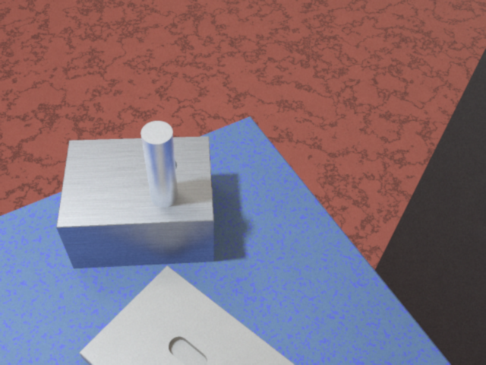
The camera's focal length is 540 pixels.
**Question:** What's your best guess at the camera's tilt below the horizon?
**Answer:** Approx. 53°

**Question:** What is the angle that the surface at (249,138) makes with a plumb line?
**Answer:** Approx. 90°

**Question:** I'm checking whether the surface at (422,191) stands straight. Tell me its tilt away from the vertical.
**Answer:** Approx. 0°

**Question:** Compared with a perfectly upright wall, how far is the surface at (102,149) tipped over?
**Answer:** Approx. 90°

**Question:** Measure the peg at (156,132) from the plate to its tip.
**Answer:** Approx. 65 mm

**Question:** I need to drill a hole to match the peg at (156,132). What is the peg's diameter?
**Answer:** Approx. 19 mm

